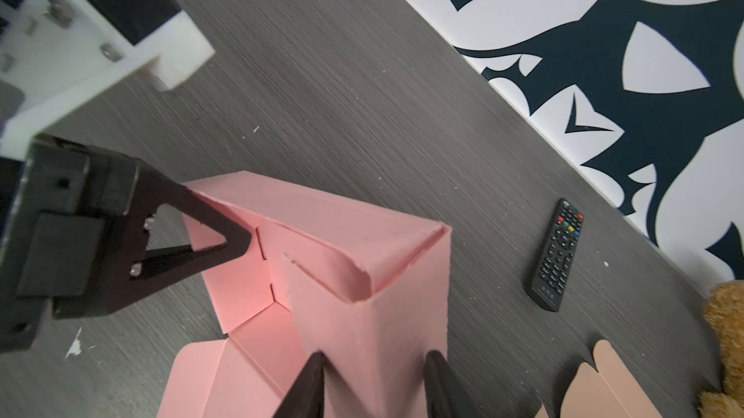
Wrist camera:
Projected onto the approach axis, the distance from the fingertips to the black remote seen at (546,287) comes to 8 inches.
To reach the black remote, the hand has to go right.
